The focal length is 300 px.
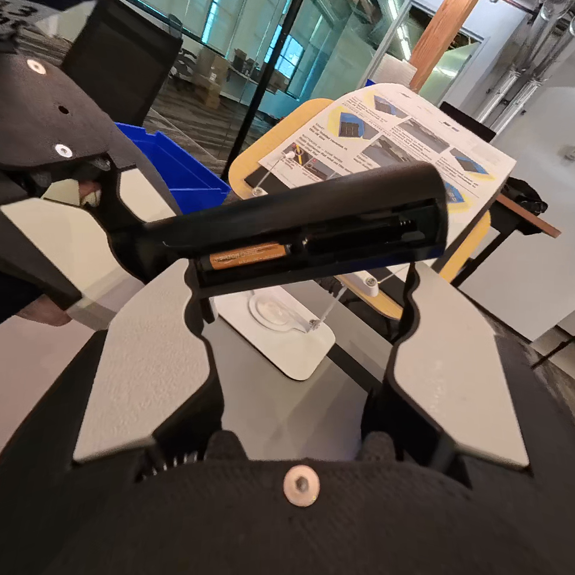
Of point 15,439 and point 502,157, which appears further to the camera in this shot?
point 502,157

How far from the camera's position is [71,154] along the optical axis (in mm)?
132

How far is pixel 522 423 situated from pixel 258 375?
36.2 cm

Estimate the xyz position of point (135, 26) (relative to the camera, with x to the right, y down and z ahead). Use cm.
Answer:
(-58.0, -102.0, 116.2)

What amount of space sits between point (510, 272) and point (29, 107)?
4.84 metres

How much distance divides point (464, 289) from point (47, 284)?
4.83 meters

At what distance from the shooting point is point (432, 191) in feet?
0.35

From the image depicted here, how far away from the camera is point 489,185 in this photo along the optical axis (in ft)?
1.40

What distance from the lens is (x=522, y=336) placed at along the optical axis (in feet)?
13.36

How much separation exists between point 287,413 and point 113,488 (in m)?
0.35

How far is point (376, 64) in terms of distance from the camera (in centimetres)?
341.9

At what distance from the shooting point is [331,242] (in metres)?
0.12

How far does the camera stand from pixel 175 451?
0.223 ft

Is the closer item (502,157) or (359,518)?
(359,518)

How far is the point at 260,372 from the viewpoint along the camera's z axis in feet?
1.33

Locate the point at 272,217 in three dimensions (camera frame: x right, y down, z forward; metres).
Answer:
(-0.005, -0.029, 0.123)

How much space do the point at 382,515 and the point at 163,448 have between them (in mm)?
44

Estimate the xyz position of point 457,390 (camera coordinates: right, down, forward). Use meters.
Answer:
(0.041, 0.024, 0.069)

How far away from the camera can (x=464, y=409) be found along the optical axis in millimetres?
65

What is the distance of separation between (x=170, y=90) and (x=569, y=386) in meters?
7.00
